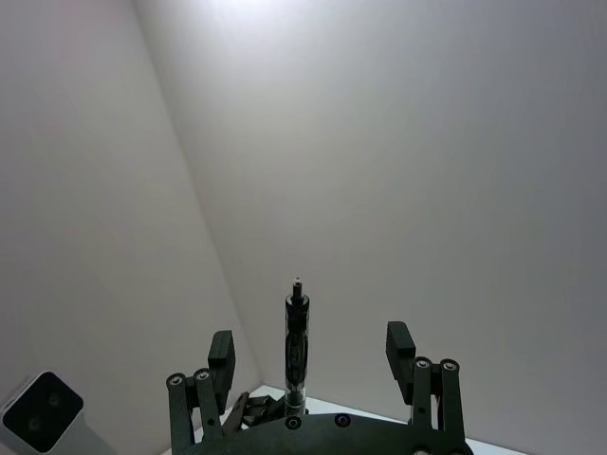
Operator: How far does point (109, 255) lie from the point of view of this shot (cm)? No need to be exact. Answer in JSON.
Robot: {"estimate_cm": 74}
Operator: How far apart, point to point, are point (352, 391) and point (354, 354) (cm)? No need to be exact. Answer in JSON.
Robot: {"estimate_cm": 10}
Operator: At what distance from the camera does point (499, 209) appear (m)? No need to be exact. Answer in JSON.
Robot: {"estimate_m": 0.48}
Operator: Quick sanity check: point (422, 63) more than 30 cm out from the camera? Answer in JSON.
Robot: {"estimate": true}
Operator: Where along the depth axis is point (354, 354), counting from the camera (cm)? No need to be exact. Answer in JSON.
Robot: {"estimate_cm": 74}
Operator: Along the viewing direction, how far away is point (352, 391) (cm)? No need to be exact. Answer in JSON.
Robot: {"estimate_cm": 78}
